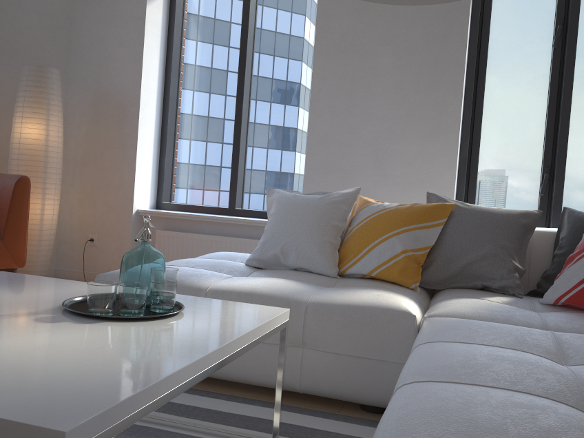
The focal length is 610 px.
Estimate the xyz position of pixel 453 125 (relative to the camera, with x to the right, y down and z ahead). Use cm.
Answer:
(103, -59, 388)

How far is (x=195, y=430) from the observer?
6.48 ft

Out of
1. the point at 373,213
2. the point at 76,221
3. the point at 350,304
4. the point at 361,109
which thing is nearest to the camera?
the point at 350,304

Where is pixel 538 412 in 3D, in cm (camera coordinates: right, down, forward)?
(45, 36, 112)

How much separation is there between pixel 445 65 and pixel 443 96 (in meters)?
0.20

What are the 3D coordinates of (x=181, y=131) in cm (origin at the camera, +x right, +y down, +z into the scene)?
(-89, -71, 494)

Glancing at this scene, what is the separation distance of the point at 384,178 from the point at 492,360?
261cm

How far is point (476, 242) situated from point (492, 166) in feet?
5.56

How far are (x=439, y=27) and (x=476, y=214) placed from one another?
1614mm

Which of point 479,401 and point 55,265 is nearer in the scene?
point 479,401

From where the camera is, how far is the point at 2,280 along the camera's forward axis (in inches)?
79.1

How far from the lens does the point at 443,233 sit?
9.27 ft

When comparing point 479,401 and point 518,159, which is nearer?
point 479,401

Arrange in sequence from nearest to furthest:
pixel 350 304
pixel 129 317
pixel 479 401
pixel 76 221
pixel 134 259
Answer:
1. pixel 479 401
2. pixel 129 317
3. pixel 134 259
4. pixel 350 304
5. pixel 76 221

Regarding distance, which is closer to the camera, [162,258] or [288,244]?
[162,258]

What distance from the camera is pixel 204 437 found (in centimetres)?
193

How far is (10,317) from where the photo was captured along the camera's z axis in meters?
1.50

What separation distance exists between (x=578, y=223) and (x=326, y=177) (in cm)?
177

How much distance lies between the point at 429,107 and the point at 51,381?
330 cm

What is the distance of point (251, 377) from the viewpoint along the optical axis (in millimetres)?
2346

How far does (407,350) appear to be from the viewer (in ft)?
7.11

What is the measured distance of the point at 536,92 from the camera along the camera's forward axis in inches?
164

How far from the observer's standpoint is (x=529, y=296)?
9.27 feet
